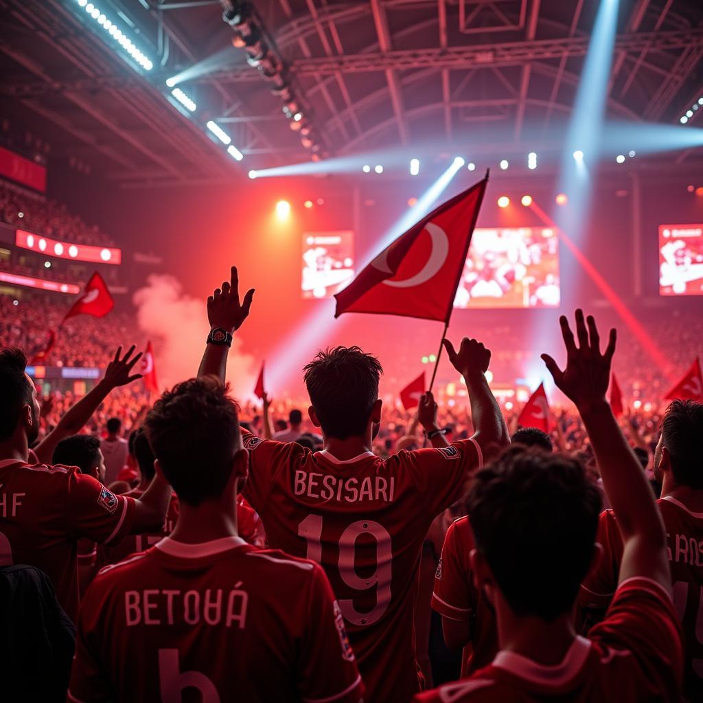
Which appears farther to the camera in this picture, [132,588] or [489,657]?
[489,657]

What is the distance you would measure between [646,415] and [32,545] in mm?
18379

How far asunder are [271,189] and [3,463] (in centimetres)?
2756

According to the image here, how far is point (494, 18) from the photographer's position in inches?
673

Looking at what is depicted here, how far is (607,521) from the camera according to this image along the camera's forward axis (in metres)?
2.37

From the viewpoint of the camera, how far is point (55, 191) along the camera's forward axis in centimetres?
2806

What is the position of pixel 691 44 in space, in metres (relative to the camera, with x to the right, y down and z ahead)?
(7.68, -6.93, 14.71)

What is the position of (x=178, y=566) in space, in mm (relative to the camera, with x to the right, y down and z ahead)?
(-404, 504, 1525)

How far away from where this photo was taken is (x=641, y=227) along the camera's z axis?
87.5ft

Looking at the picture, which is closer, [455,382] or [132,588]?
[132,588]

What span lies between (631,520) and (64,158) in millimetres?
30423

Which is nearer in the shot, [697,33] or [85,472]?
[85,472]

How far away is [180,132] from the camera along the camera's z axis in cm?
2228

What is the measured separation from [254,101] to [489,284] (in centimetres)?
1089

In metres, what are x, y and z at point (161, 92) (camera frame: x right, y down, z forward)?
(-4.98, -6.80, 17.11)

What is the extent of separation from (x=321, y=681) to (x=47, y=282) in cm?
2956

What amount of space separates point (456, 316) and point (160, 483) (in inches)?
1076

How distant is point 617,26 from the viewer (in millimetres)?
17141

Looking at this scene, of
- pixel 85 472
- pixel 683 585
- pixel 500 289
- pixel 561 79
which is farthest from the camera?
pixel 500 289

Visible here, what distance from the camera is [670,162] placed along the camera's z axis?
85.4ft

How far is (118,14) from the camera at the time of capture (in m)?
15.3

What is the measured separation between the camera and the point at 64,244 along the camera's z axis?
1095 inches

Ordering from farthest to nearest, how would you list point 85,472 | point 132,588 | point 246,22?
point 246,22, point 85,472, point 132,588
